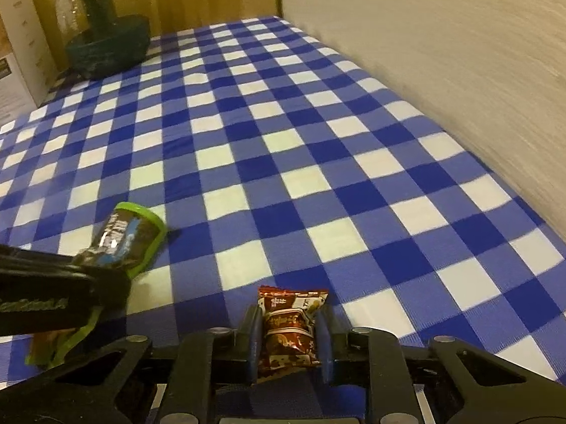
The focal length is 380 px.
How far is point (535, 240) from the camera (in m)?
0.197
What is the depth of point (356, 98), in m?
0.333
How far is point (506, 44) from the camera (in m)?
0.196
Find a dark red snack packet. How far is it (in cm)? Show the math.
Location: (288, 310)
Opposite edges: (293, 290), (293, 366)
Apparent size = 366 − 290 = 76 px
Physical size ≈ 3.1 cm
Depth = focal length × physical size / apparent size = 380 × 3.1 / 76 = 15.5 cm
